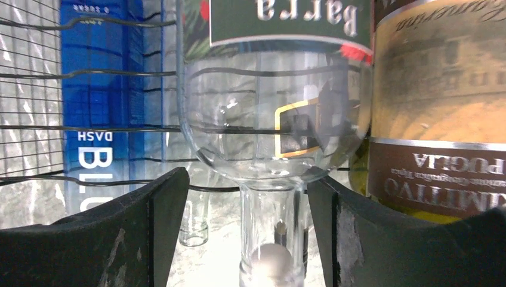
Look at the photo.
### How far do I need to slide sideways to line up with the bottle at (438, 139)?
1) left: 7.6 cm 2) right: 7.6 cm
2)

